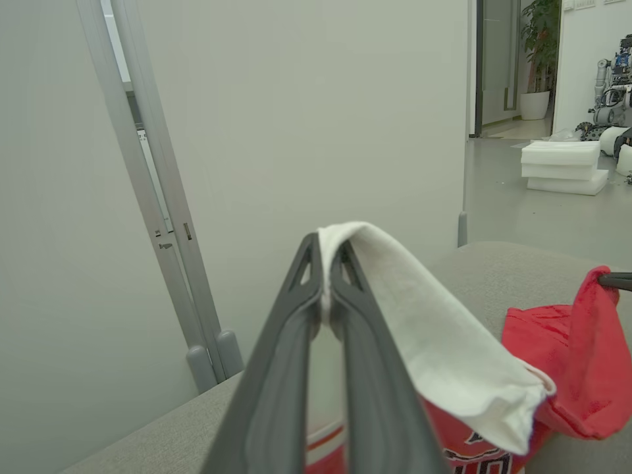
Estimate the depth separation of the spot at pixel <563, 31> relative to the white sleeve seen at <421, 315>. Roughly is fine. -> Close to 3.0 meters.
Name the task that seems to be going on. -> Handling or folding a garment
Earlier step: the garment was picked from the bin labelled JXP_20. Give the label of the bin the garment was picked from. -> JXP_20
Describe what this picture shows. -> A gripper pinches a piece of white fabric above red fabric on a grey surface, with pale panels behind and white blocks and a potted plant in the background.
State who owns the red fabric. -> Can't tell from the photo
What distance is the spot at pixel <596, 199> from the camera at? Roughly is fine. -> I'd say 1.8 meters.
